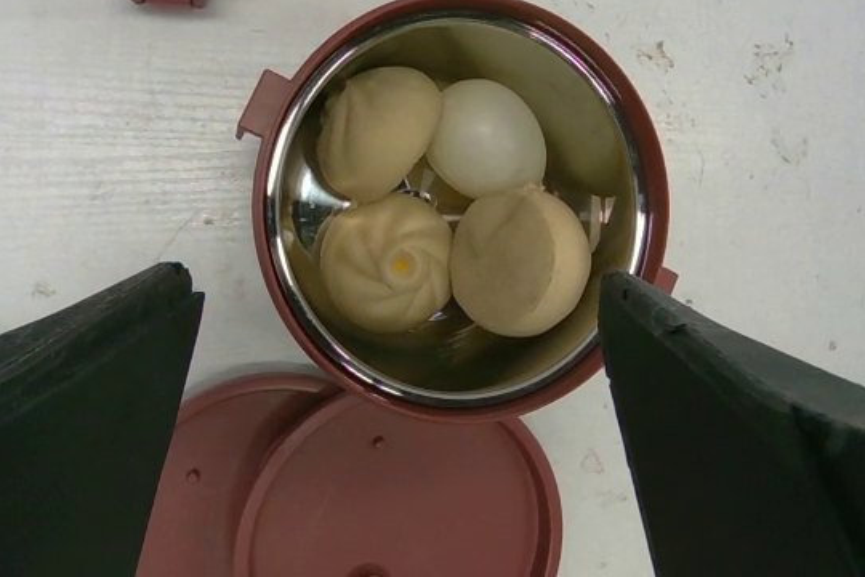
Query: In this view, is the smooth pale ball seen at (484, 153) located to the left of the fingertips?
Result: no
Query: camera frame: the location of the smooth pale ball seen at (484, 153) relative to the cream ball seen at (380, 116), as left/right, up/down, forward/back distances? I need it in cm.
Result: 4.1 cm right, 1.2 cm down and 2.2 cm forward
